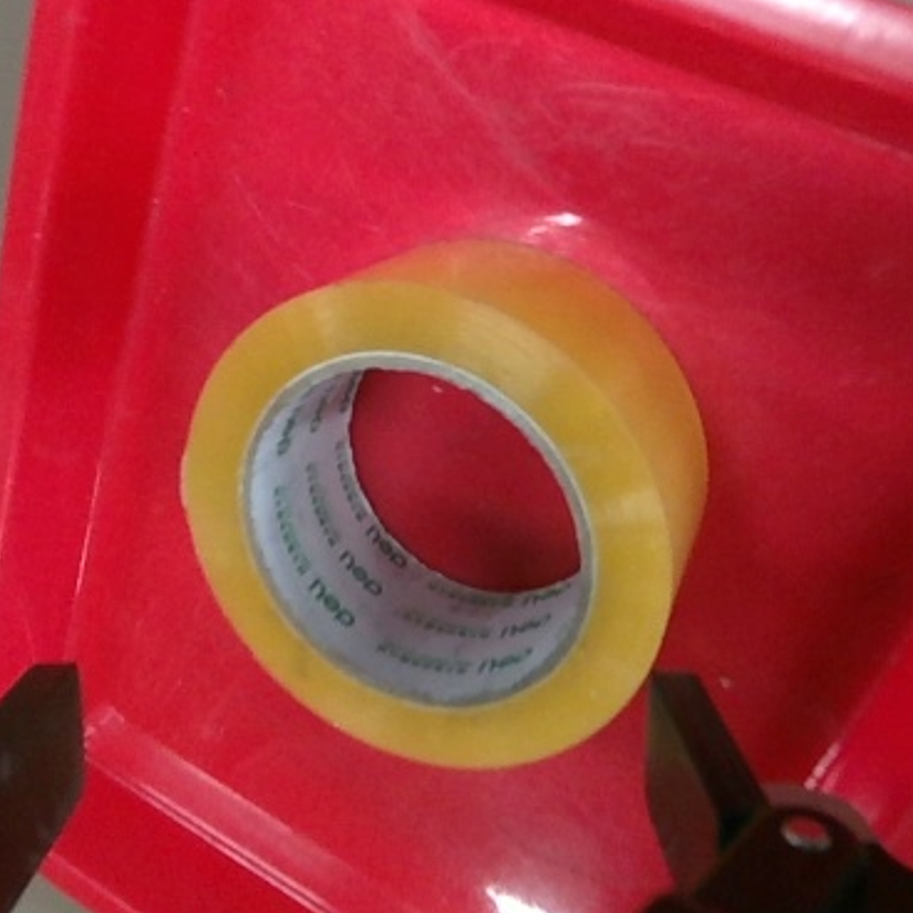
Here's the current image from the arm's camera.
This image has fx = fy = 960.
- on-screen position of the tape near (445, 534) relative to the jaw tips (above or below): above
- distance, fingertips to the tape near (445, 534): 9.7 cm
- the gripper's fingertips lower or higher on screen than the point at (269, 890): higher
